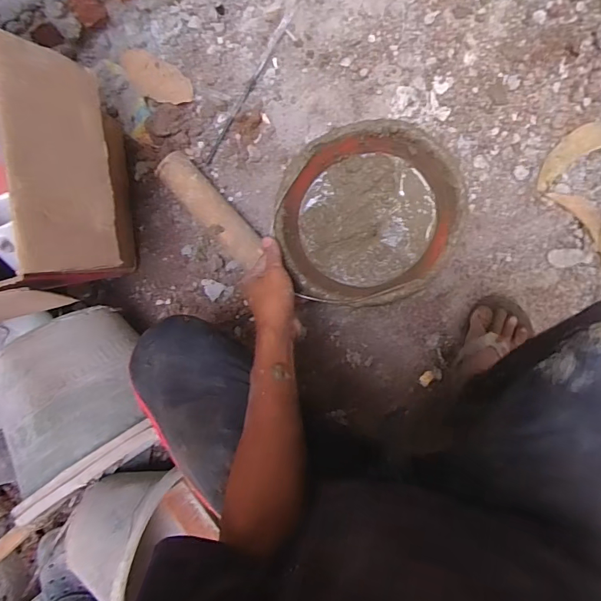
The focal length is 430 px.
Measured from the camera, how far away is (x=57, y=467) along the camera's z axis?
543mm

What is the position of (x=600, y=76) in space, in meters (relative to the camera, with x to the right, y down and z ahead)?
(0.436, -0.326, 0.627)

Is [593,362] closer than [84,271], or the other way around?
[593,362]

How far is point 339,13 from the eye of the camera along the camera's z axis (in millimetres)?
690

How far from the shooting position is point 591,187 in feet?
2.139

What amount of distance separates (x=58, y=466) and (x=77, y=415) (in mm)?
65

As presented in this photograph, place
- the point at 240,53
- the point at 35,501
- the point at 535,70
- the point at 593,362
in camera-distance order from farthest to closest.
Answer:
the point at 240,53
the point at 535,70
the point at 35,501
the point at 593,362

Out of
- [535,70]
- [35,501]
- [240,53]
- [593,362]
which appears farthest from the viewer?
[240,53]

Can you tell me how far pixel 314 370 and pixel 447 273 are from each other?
0.282 metres

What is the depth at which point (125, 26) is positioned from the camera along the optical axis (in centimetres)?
74.1

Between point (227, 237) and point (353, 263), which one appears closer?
point (353, 263)

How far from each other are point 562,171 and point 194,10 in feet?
2.168

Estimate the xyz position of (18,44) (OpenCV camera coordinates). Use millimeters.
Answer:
(-286, -260, 437)

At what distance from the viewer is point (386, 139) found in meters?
0.576

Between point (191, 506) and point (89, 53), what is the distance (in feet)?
2.679

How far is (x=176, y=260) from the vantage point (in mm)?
771

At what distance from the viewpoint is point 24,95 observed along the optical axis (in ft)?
1.443

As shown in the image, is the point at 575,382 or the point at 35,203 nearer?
the point at 575,382

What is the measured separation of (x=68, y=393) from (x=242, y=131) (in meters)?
0.490

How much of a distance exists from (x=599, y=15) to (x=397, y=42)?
0.282 metres

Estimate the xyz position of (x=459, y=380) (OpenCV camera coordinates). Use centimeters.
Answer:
(25.2, 12.7, 68.2)

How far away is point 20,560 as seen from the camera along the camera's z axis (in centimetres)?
83.8

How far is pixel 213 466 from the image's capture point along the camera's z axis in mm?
482
